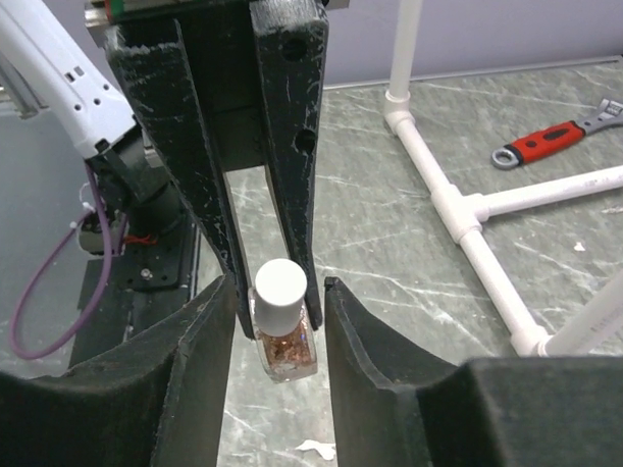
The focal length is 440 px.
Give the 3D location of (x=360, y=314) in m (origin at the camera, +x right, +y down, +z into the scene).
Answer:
(0.012, 0.019, 0.107)

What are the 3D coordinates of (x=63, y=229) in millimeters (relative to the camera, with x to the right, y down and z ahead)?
(-317, -5, 551)

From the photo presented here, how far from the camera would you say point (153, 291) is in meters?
0.491

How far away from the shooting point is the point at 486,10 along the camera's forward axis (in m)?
0.677

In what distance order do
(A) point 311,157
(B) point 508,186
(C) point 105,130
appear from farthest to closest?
(B) point 508,186 → (C) point 105,130 → (A) point 311,157

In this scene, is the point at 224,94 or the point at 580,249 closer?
the point at 224,94

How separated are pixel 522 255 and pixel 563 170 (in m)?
0.153

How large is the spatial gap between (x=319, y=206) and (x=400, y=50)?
8.51 inches

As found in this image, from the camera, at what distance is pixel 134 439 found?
6.0cm

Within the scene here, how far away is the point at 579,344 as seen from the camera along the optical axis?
1.129ft

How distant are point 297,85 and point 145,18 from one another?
4.7 cm

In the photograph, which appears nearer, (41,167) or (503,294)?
(503,294)

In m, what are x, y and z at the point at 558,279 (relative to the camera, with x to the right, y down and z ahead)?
(0.264, 0.050, 0.482)

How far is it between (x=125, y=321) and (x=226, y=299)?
389mm

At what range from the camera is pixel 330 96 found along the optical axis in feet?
2.256

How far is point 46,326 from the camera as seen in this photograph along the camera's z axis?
0.472 metres

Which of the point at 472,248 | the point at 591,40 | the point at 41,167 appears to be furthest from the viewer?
the point at 591,40

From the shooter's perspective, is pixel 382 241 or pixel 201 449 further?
pixel 382 241

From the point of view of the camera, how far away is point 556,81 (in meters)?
0.680

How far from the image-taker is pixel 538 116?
2.081ft

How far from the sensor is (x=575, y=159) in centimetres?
58.3

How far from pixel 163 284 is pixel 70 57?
0.245m

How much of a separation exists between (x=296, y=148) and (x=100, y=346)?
1.302ft
